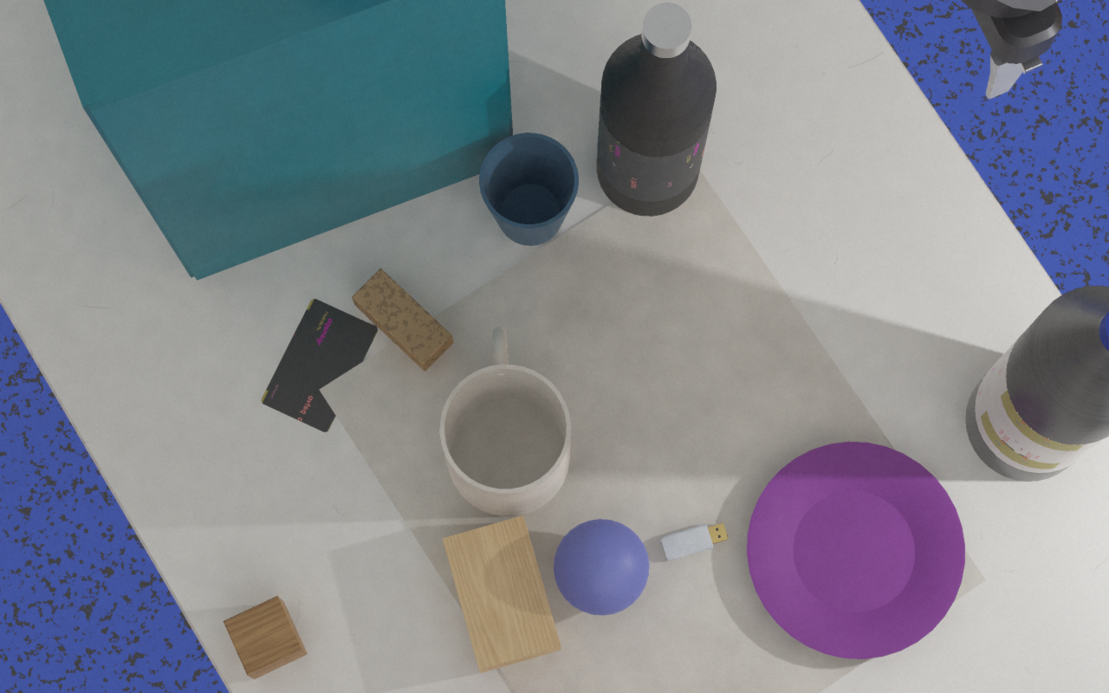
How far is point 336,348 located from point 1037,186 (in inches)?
42.25

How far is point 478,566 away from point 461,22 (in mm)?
411

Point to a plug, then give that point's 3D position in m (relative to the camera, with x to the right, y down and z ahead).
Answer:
(692, 540), at (0.098, 0.138, 1.656)

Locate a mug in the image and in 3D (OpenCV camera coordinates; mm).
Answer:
(506,437), at (-34, 65, 1675)

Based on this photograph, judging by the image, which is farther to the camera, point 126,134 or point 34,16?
point 34,16

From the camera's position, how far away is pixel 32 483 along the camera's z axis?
2.441 m

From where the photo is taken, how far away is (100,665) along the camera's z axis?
2401 mm

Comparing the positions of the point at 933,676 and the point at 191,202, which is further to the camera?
the point at 933,676

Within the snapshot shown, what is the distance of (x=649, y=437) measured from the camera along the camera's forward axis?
167.9 centimetres

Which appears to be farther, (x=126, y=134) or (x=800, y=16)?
(x=800, y=16)

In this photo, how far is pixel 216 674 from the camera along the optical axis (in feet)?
7.872

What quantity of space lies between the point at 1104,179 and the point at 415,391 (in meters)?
1.096

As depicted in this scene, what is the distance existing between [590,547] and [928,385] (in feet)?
0.930

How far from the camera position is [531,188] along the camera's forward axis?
1.716 meters

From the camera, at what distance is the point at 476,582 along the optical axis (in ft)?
5.326

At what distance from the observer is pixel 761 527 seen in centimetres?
165.1

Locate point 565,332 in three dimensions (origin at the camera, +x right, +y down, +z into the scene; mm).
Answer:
(8, -10, 1695)

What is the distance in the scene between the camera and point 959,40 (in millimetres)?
2544

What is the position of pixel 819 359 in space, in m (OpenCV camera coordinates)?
(0.191, 0.009, 1.691)
